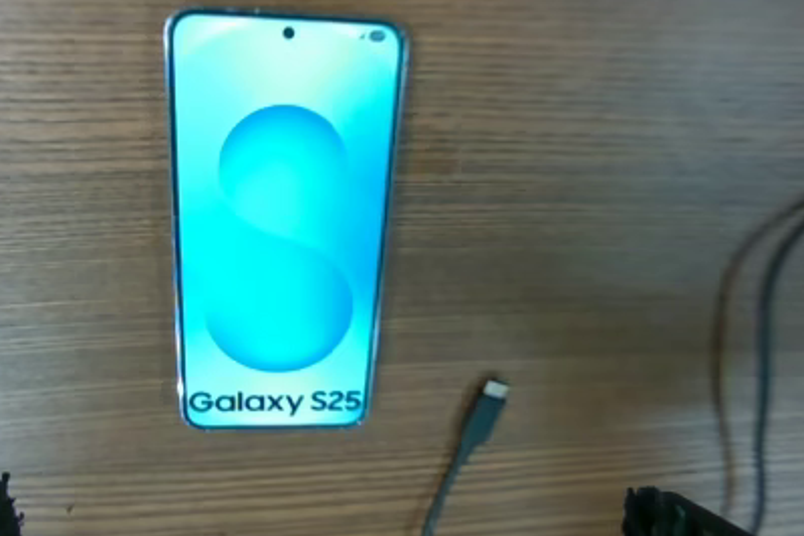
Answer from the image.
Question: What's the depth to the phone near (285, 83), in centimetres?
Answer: 19.5

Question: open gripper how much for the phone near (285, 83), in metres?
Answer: 0.069

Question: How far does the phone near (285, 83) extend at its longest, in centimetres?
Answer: 14.4

